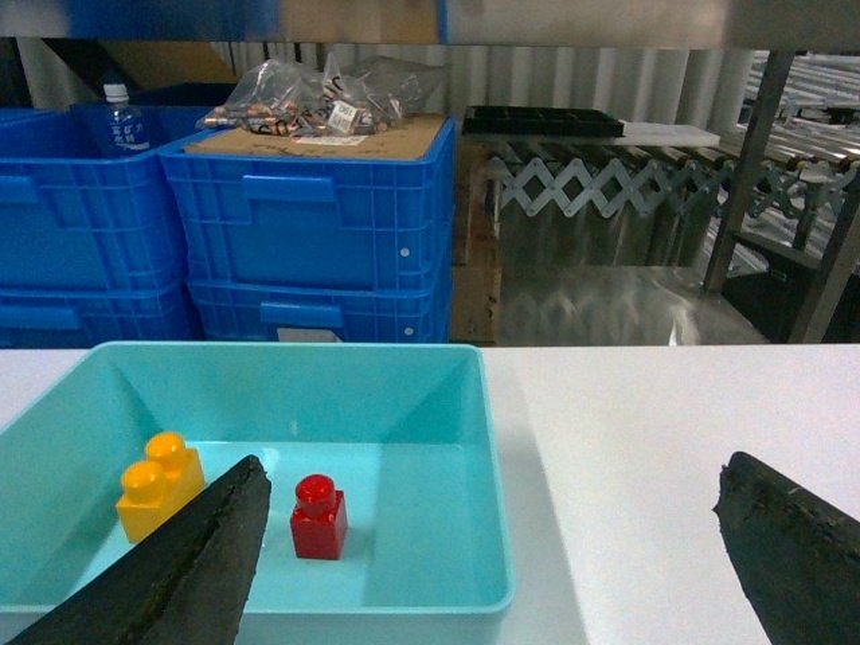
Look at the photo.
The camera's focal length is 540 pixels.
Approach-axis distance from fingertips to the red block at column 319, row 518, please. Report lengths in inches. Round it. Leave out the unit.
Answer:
7
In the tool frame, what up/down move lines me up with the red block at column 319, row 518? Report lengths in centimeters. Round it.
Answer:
down 21
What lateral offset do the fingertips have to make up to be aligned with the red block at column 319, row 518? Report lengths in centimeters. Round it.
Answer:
left 9
